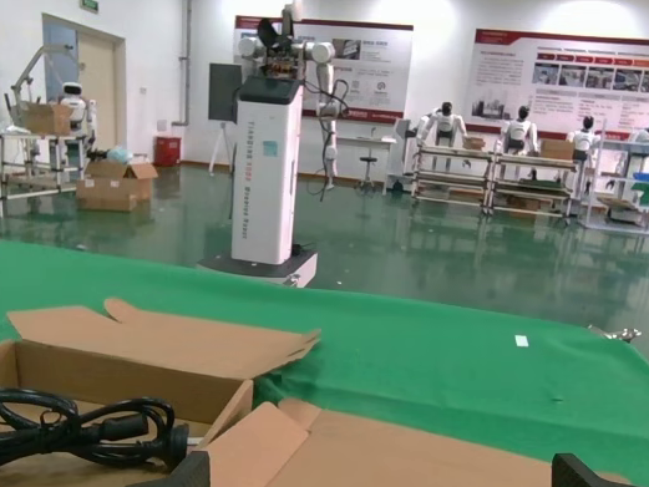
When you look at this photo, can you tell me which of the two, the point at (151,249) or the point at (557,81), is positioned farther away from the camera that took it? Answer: The point at (557,81).
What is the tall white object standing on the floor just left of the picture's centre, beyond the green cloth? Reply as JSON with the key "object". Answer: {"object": "robot"}
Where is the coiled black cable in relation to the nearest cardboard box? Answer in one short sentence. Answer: The black cable is inside the open cardboard box.
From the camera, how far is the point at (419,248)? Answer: 14.0 feet.
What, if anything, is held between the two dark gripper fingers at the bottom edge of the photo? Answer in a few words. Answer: Nothing, the gripper is open
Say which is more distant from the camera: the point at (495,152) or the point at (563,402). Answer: The point at (495,152).
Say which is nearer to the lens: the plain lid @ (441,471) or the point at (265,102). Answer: The plain lid @ (441,471).
